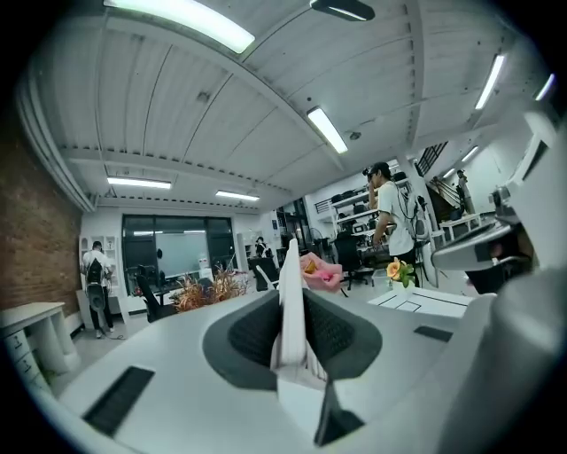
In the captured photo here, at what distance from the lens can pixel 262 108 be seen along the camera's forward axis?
150.6 centimetres

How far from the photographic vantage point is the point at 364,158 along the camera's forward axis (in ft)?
10.254

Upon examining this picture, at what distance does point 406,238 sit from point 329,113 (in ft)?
6.852

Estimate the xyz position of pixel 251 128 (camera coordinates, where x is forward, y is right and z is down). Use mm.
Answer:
(1803, -548, -1535)

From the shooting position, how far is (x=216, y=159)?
226.4 cm

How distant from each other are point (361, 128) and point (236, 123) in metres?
2.259

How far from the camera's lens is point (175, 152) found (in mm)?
1744

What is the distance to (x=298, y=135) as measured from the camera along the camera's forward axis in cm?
214.0

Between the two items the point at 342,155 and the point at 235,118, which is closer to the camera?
the point at 235,118

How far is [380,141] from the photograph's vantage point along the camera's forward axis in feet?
8.043

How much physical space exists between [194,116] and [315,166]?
2.809 metres

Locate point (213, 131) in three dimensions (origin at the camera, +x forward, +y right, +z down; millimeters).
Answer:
(1666, -1105, -1444)

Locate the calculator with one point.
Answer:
[290, 284]

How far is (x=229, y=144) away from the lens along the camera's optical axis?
2010 millimetres

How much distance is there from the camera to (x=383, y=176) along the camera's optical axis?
3.763 feet

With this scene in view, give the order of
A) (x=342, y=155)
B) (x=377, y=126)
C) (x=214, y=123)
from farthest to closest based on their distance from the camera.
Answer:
(x=342, y=155)
(x=377, y=126)
(x=214, y=123)

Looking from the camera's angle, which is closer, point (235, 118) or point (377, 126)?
point (235, 118)

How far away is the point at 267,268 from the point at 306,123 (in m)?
2.272
